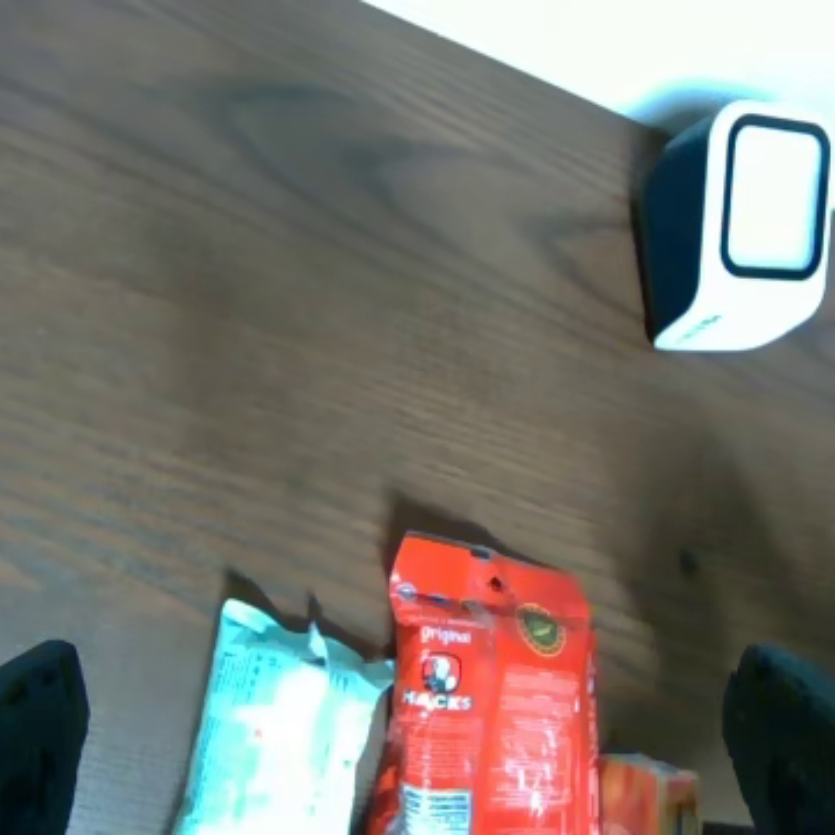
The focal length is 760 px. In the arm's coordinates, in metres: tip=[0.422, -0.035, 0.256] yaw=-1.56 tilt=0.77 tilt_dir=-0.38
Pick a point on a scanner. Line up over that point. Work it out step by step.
Scanner: pixel (743, 228)
Where the gripper would land: (186, 627)
Error right in the picture ~ 0.261 m
Error up in the picture ~ 0.206 m
Picture right, in the arm's axes = (cos(yaw), sin(yaw)) = (cos(-1.56), sin(-1.56)) = (0.011, -1.000)
Picture up, in the arm's axes = (-sin(yaw), cos(yaw)) = (1.000, 0.011)
Move = error right * picture right + error up * picture up = 0.261 * (0.011, -1.000) + 0.206 * (1.000, 0.011) = (0.209, -0.259) m
Goal = tip + move = (0.422, -0.035) + (0.209, -0.259) = (0.631, -0.294) m
Length of the move = sqrt(0.209**2 + (-0.259)**2) = 0.333 m
Lined up before moving (within 0.02 m)? 0.333 >= 0.02, so no
